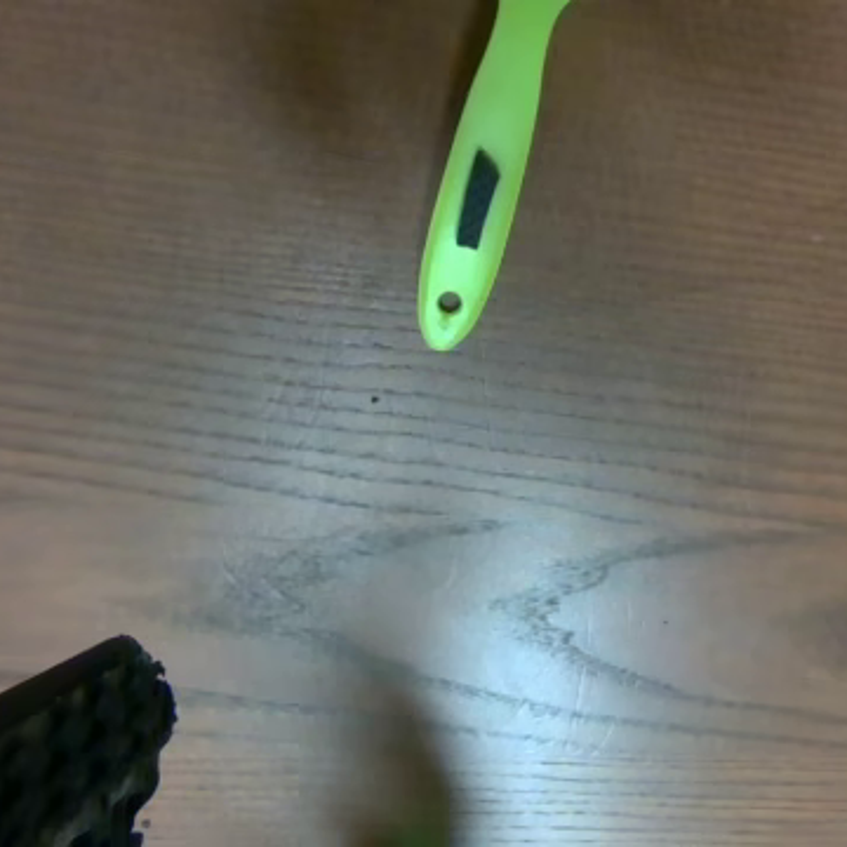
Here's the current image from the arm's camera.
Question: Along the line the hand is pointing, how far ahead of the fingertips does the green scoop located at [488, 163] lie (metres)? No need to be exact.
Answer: 0.14 m

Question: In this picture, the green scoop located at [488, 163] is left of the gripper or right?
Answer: left

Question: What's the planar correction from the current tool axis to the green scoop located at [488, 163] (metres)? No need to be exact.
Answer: left 0.01 m, up 0.05 m

